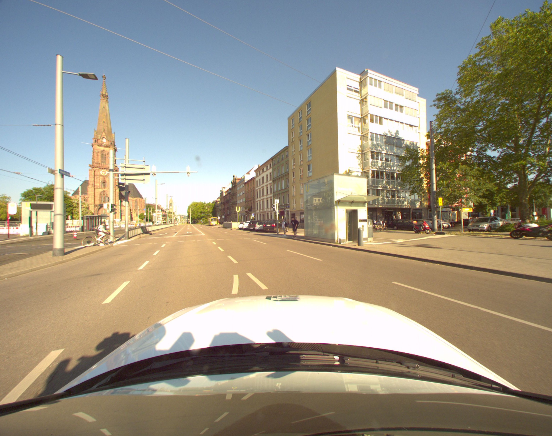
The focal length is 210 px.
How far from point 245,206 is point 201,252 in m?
62.9

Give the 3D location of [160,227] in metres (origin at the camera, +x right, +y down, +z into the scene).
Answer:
(-23.22, 1.94, 40.04)

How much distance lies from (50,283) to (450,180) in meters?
25.5

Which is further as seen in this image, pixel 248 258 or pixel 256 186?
pixel 256 186

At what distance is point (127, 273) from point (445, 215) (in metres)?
48.9

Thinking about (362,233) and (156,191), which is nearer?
(362,233)

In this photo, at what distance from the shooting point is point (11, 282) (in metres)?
5.59

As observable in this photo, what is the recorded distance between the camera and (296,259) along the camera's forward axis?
783cm

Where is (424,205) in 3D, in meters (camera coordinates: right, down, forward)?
(25.50, -1.92, 36.49)

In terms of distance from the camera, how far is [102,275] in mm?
6104

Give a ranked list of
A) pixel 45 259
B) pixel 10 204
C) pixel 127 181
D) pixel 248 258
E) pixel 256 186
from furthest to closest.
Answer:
1. pixel 256 186
2. pixel 10 204
3. pixel 127 181
4. pixel 45 259
5. pixel 248 258

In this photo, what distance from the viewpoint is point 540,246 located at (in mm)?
9956

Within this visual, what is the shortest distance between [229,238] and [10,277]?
11351mm

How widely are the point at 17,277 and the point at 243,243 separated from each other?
911 centimetres

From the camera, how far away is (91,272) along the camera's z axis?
6.47 metres

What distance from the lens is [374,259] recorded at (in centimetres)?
773

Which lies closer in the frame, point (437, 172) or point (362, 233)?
point (362, 233)

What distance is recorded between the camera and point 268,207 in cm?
5448

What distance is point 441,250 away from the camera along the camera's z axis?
9435 millimetres

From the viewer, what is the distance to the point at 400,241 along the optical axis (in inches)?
527

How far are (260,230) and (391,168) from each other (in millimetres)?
21753

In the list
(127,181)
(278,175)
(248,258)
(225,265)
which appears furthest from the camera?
(278,175)

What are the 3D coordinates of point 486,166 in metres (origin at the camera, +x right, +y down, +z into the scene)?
(26.86, -6.49, 26.84)
